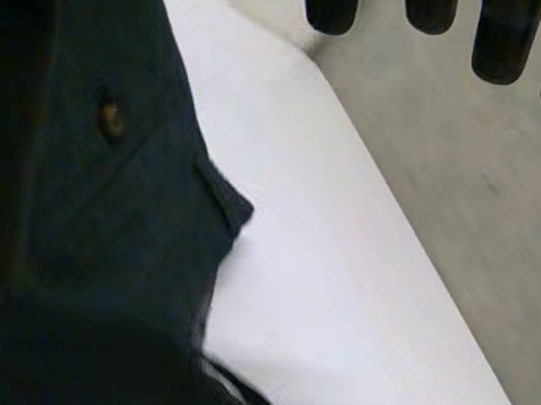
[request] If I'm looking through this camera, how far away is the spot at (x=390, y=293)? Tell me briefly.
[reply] Roughly 54.5 cm.
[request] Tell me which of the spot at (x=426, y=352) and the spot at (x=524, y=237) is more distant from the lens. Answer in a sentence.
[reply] The spot at (x=524, y=237), it's more distant.
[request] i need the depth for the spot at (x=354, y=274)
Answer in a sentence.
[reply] The depth is 52.0 cm.
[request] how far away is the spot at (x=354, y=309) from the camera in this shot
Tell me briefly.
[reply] Looks like 47.8 cm.
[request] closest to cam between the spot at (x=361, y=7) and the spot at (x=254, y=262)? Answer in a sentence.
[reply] The spot at (x=254, y=262) is closer to the camera.
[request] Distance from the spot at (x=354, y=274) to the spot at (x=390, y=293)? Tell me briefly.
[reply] Roughly 4.8 cm in a straight line.
